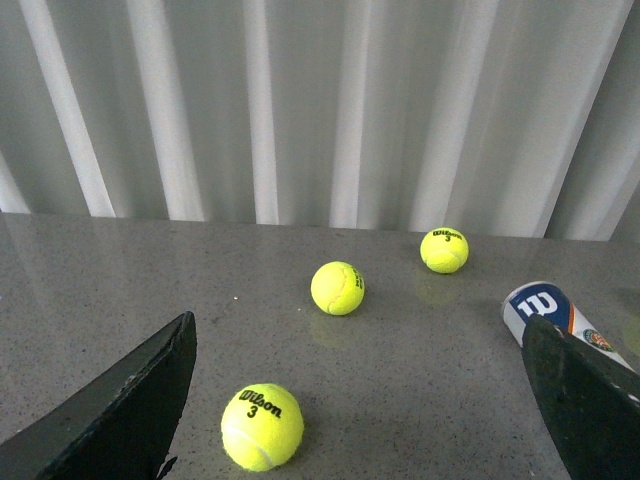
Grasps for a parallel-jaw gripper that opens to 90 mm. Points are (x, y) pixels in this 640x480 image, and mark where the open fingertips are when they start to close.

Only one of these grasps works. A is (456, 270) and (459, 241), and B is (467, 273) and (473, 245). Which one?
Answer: A

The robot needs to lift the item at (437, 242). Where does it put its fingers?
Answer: [[416, 252], [474, 253]]

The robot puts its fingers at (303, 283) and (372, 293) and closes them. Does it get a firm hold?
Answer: Yes

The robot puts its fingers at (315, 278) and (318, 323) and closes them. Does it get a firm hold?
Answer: No

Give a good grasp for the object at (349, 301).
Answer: [[310, 278], [363, 305]]

